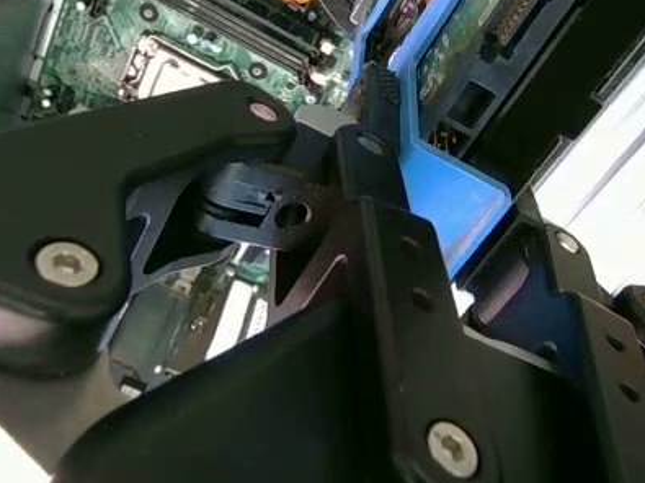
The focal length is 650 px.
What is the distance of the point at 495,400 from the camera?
0.083 metres

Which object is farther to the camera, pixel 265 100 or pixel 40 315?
pixel 265 100

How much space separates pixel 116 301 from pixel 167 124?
0.034 meters

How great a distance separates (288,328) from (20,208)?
33 mm

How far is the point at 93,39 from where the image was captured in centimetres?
41.7

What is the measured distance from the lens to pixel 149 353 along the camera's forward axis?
0.427 m

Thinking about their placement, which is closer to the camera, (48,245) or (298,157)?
(48,245)

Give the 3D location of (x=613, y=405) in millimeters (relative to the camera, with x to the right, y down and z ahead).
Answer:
(38, 21, 82)

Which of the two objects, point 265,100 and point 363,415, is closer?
point 363,415

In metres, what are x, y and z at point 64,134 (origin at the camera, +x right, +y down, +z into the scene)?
(-0.034, -0.014, 0.087)

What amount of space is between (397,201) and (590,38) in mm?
54

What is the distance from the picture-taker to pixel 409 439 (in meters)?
0.066

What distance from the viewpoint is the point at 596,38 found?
0.119 m

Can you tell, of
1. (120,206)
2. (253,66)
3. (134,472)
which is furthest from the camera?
(253,66)

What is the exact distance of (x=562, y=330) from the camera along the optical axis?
100 millimetres

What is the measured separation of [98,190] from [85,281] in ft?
0.050

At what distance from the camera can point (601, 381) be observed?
0.282ft

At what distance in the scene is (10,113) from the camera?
455 millimetres

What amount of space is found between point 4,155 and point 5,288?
21 millimetres

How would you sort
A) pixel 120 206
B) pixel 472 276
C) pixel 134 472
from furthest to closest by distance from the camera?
pixel 472 276
pixel 120 206
pixel 134 472

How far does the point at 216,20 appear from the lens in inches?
15.46

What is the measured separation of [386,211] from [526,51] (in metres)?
0.054

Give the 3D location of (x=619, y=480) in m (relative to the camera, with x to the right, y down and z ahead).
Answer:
(0.034, 0.027, 0.073)
